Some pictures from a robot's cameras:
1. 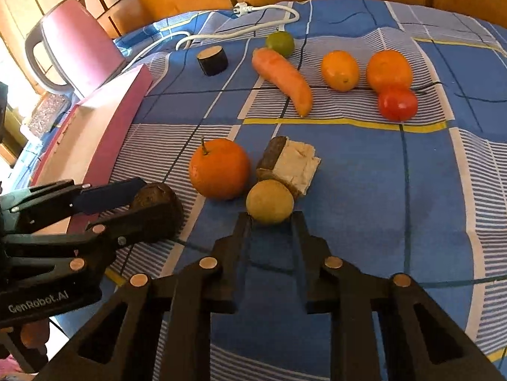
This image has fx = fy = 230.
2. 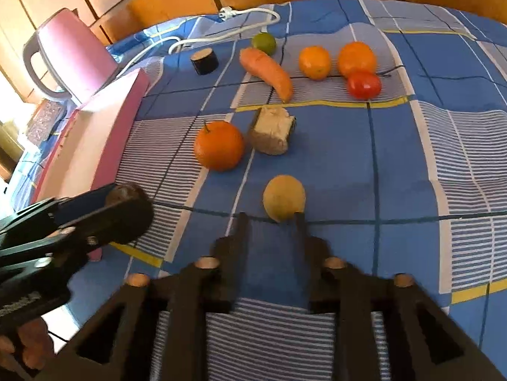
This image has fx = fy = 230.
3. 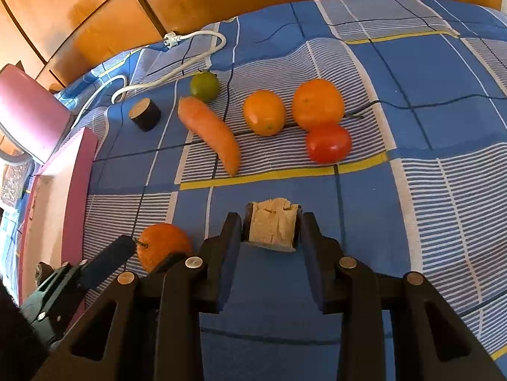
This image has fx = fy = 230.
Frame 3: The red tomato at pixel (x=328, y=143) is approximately 0.03 meters in width.
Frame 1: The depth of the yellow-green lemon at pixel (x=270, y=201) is 0.11 meters.
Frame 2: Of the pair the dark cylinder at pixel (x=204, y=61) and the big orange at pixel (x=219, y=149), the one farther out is the dark cylinder.
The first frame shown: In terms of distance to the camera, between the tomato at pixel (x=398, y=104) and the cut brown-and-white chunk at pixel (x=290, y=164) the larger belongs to the tomato.
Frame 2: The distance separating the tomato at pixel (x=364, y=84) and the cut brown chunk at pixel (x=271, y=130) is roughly 0.09 meters.
